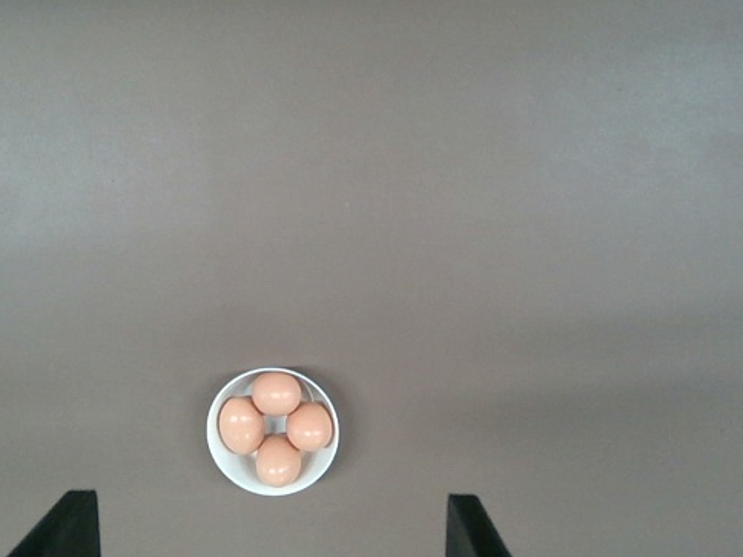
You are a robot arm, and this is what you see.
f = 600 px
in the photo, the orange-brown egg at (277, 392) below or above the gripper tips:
above
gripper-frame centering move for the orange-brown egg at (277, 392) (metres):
left: 0.021, then down: 0.070
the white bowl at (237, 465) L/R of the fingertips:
left
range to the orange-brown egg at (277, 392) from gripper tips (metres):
0.358
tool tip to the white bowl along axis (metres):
0.367
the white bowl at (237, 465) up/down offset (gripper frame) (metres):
down: 0.144
